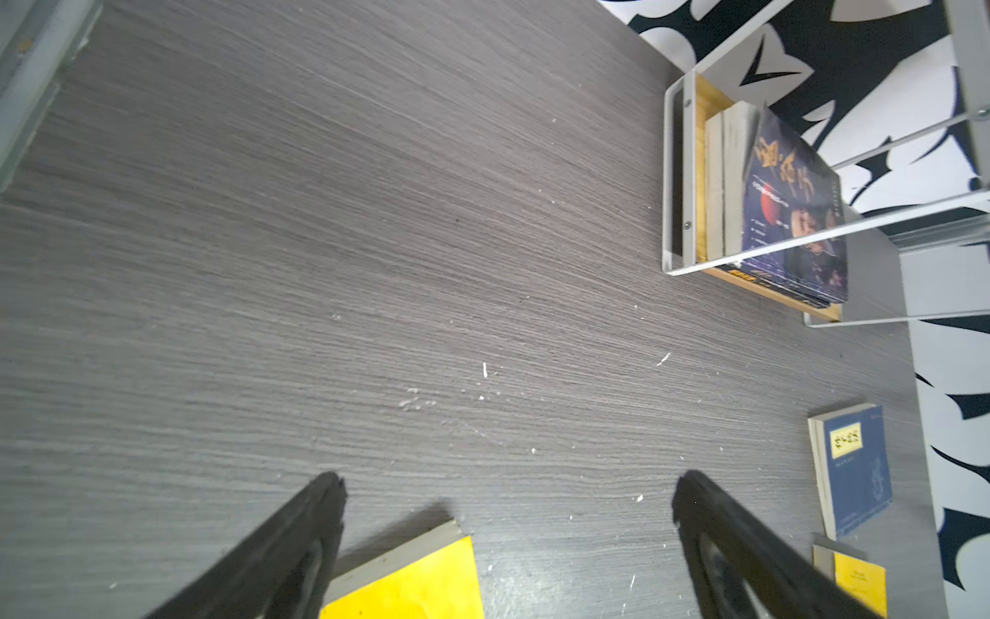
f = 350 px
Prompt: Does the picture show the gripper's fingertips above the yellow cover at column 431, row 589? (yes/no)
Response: Yes

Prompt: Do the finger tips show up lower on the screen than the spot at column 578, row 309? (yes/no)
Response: Yes

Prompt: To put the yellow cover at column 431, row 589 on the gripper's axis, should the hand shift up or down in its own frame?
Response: Down

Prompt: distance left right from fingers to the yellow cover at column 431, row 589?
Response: Left 41 mm

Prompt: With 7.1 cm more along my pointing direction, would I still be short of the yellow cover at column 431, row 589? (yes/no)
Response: No

